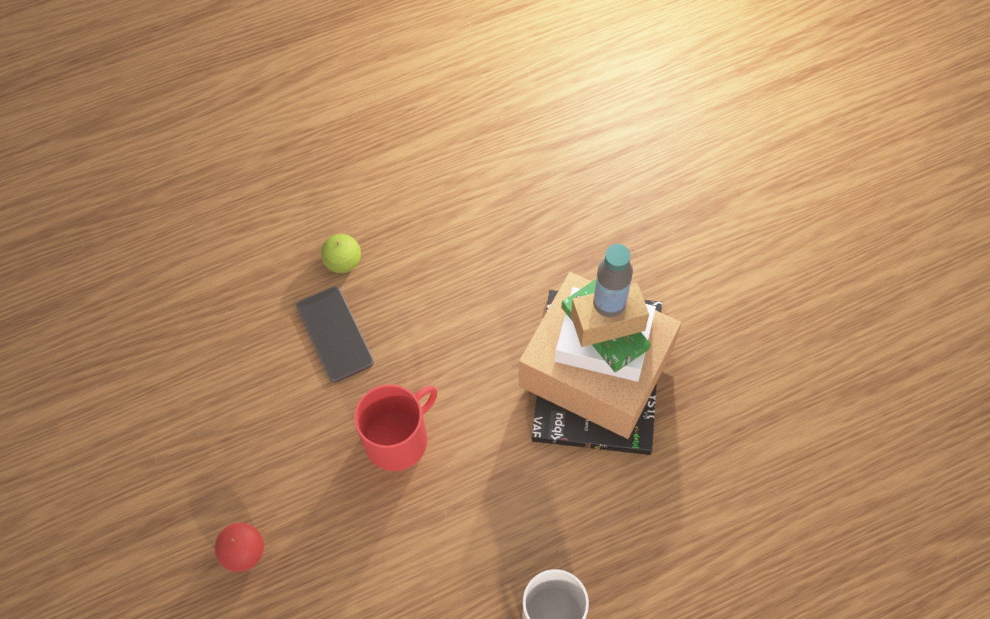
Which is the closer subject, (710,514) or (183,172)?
(710,514)

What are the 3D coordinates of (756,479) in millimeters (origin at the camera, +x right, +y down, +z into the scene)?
(365, 238, 1511)

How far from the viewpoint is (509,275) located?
166.1 centimetres

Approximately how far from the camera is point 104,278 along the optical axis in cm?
167.1

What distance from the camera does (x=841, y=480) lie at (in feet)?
4.948

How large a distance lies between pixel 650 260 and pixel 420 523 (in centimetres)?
53.6

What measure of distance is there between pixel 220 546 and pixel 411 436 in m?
0.290

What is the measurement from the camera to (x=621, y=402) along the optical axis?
4.747 feet

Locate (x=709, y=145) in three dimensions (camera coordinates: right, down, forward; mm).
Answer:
(350, -267, 1761)

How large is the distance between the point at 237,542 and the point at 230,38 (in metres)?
0.908

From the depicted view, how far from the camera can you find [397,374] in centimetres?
159.1

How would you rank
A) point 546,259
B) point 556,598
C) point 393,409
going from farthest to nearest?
1. point 546,259
2. point 393,409
3. point 556,598

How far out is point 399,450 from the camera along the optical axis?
1454 millimetres

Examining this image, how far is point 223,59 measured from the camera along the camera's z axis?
1857mm

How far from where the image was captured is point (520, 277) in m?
1.660

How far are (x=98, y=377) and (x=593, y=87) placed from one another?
0.916 m

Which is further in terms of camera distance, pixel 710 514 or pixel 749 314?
pixel 749 314
